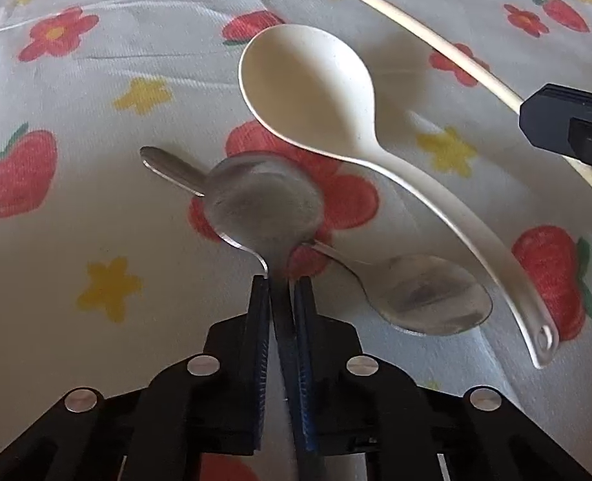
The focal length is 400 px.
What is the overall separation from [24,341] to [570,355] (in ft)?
0.687

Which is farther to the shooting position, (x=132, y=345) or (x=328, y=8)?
(x=328, y=8)

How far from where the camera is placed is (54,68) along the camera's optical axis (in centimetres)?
17.7

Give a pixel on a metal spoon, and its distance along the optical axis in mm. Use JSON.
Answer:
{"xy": [264, 203], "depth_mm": 140}

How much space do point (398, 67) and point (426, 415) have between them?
16.7 centimetres

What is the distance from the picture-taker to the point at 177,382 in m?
0.075

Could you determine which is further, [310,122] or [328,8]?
[328,8]

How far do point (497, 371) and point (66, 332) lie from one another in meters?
0.154

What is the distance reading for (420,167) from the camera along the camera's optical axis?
0.512 ft

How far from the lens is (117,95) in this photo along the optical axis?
168 mm

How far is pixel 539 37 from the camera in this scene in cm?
20.5

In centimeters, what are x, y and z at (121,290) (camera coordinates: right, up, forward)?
(-6.2, -1.9, 13.2)

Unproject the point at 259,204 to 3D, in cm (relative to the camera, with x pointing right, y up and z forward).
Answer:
(-1.3, 1.3, 13.9)

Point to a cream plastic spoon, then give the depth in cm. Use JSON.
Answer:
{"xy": [309, 87], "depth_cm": 15.2}

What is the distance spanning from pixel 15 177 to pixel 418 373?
0.185 m

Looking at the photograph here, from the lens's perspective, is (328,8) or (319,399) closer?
(319,399)

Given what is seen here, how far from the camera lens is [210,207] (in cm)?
14.1

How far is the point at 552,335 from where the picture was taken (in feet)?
0.393

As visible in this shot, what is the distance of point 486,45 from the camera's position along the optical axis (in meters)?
0.195
